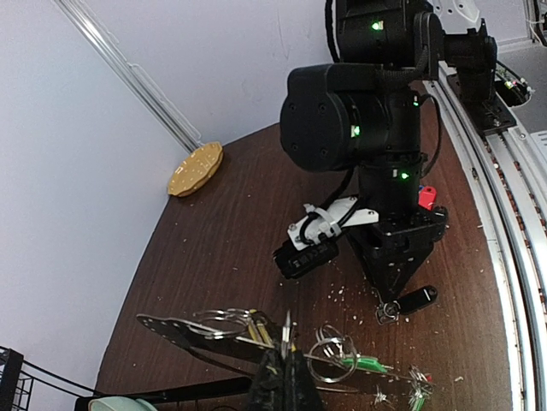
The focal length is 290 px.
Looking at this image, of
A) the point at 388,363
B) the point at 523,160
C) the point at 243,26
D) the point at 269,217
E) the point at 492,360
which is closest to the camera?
the point at 492,360

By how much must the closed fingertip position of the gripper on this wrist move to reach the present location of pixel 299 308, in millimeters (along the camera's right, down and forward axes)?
(22, 68, 258)

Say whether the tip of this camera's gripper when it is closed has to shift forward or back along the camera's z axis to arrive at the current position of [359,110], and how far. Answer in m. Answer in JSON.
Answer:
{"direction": "forward", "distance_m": 0.066}

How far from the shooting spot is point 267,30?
573 millimetres

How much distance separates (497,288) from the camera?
0.23 meters

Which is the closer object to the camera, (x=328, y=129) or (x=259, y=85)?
(x=328, y=129)

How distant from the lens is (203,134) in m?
0.85

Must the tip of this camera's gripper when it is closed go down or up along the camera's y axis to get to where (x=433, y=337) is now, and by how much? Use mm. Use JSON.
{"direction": "down", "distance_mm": 73}

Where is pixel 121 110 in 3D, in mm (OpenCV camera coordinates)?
(-443, -285, 678)

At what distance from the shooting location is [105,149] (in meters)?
0.62

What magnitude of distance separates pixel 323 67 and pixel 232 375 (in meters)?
0.36

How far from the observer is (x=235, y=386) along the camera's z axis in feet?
0.91

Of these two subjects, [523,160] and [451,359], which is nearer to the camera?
[451,359]

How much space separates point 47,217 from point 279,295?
510 millimetres

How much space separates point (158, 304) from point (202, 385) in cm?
26.3

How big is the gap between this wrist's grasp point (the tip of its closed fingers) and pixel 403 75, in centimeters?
18.5

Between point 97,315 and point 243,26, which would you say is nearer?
point 97,315

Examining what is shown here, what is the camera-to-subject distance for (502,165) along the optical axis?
308 millimetres

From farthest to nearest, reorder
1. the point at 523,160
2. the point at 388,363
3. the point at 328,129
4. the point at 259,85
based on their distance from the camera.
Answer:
the point at 259,85, the point at 523,160, the point at 388,363, the point at 328,129

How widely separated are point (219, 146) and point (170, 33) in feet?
1.10

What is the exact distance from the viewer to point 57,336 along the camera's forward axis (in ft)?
1.40

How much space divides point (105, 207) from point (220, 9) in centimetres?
53.9

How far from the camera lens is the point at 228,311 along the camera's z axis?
1.337 ft

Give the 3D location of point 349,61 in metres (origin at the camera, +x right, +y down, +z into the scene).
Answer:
(0.055, -0.125, 0.210)

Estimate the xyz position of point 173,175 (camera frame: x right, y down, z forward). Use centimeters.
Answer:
(-32.2, -11.5, 80.5)

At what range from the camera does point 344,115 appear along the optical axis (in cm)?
15.3

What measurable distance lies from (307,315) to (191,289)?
240 millimetres
